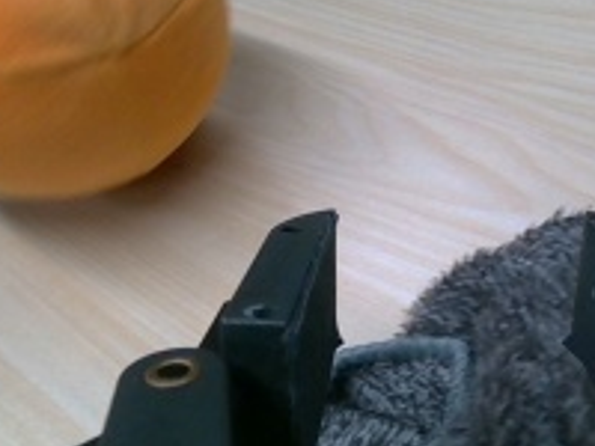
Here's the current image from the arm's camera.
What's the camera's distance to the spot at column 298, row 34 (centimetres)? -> About 31 cm.
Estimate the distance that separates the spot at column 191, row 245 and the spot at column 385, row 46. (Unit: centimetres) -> About 12 cm.
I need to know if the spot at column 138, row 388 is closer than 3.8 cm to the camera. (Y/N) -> N.
